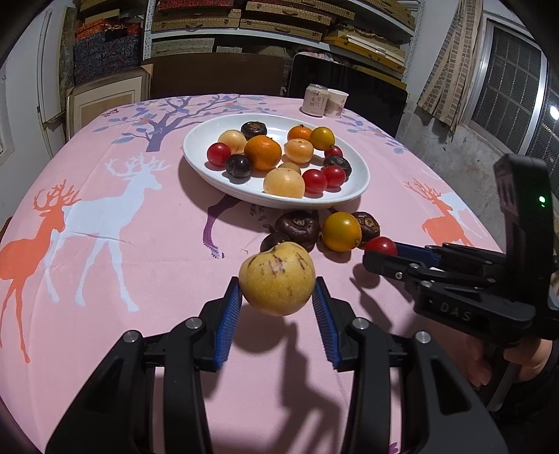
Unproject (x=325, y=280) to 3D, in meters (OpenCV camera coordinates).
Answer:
(0.043, 0.044, 0.181)

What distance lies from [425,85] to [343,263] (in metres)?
1.792

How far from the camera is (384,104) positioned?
130.6 cm

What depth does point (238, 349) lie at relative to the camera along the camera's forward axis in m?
0.128

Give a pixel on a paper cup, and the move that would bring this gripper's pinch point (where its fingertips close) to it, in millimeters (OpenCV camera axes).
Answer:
(337, 103), offset (178, -402, 398)

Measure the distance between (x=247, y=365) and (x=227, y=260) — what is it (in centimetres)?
8.9

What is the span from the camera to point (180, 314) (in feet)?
0.446

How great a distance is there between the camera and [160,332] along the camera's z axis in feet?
0.400

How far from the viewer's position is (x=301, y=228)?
0.193m

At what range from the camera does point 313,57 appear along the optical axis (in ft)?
3.250

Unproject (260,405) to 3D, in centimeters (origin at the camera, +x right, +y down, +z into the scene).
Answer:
(-1.0, 11.1, 10.3)

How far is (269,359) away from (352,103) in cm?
159.8

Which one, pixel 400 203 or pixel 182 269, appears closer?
pixel 182 269

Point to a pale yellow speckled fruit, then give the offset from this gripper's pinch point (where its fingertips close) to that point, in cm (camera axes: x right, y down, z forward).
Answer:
(277, 278), offset (0.1, -1.1, -2.9)

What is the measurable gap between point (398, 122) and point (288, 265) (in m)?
1.926

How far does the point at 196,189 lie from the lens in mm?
235

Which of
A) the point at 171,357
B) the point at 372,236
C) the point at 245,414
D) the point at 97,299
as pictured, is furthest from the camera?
the point at 372,236

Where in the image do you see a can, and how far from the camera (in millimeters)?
[315, 101], 505 millimeters

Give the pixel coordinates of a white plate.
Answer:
(360, 182)

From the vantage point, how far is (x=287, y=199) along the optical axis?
188 mm

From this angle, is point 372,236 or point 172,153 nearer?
point 372,236
